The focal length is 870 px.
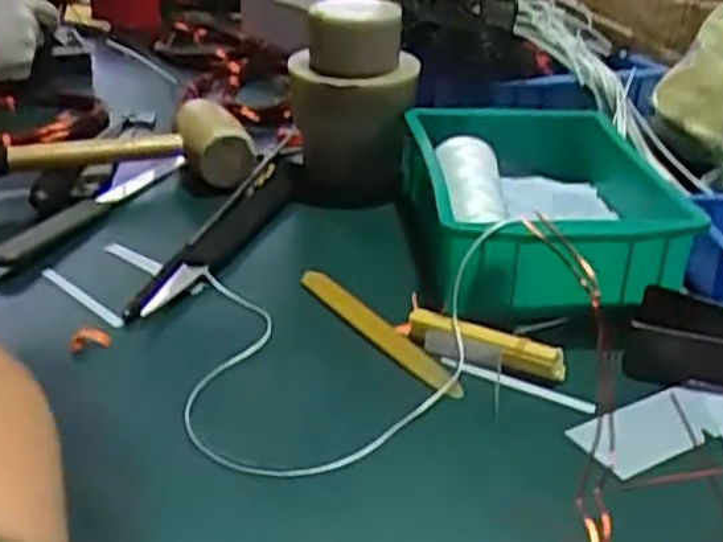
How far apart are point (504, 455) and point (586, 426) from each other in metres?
0.052

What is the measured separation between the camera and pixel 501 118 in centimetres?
71.2

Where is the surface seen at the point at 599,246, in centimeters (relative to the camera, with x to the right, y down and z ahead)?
(14.6, -1.5, 54.0)

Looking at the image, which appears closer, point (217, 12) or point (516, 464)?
point (516, 464)

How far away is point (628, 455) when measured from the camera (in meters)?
0.493

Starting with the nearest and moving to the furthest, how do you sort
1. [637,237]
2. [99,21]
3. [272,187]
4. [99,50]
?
[637,237], [272,187], [99,50], [99,21]

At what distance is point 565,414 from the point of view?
0.504 metres

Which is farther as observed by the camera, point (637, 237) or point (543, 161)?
point (543, 161)

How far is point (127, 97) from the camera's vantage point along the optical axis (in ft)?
3.370

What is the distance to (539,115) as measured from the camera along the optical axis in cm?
71.8

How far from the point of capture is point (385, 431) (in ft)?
1.554

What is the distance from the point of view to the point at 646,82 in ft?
2.585

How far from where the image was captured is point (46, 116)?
897 mm

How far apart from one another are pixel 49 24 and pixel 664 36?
2.129ft

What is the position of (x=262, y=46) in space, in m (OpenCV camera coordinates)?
(-0.122, -0.276, 1.076)

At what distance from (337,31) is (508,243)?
0.215 meters

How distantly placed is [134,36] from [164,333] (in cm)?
62.2

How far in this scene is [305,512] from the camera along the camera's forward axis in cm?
44.9

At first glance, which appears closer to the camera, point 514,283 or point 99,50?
point 514,283

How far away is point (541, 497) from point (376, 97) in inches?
13.81

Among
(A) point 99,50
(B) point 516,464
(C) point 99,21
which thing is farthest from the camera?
(C) point 99,21

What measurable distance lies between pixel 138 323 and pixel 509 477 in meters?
0.245

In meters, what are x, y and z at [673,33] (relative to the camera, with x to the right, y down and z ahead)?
(0.303, -0.230, 0.853)
